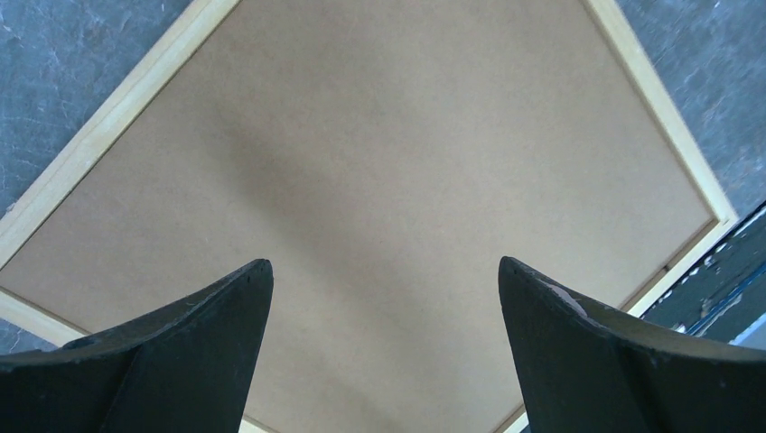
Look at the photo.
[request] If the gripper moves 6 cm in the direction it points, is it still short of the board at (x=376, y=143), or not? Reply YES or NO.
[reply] YES
